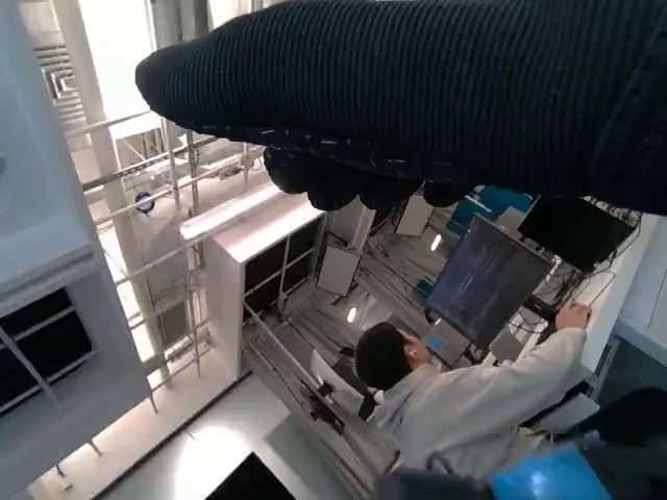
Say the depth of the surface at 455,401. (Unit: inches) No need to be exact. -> The surface at 455,401 sits about 41 in away.
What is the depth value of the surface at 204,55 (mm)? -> Estimated at 78 mm.
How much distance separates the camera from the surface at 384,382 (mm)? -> Estimated at 1182 mm.
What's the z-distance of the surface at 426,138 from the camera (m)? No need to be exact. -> The surface at 426,138 sits about 0.07 m away.
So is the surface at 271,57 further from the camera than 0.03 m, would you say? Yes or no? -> yes
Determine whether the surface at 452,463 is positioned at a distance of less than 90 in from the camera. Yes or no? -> yes
